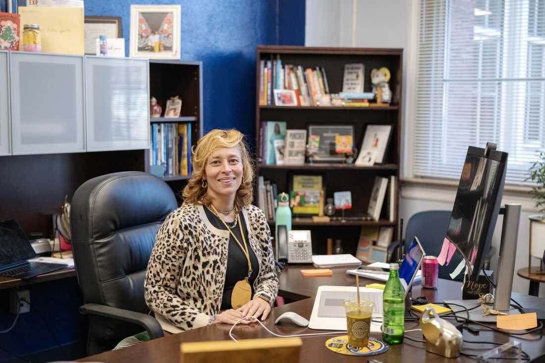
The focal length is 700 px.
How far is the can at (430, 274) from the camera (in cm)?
285.2
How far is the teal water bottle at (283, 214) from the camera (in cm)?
347.5
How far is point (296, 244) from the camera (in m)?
3.232
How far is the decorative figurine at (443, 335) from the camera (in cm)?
210.4
